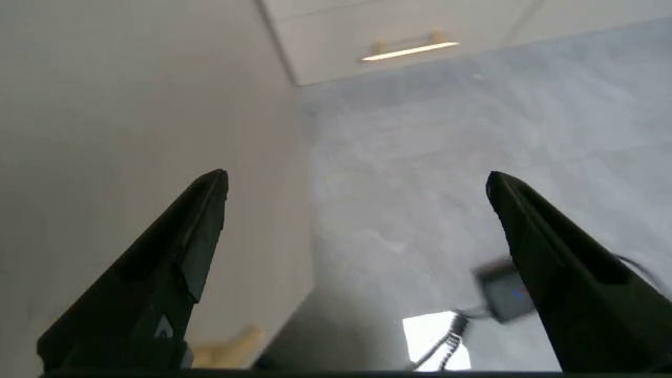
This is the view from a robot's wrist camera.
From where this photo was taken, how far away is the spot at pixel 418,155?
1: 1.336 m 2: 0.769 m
2
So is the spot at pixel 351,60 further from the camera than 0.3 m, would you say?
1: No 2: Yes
2
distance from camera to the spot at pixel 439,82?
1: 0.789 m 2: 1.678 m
1
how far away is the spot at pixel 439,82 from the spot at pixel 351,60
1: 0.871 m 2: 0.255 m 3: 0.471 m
2
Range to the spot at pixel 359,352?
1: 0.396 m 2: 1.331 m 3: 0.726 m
3
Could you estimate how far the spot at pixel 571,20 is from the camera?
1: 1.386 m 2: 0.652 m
2
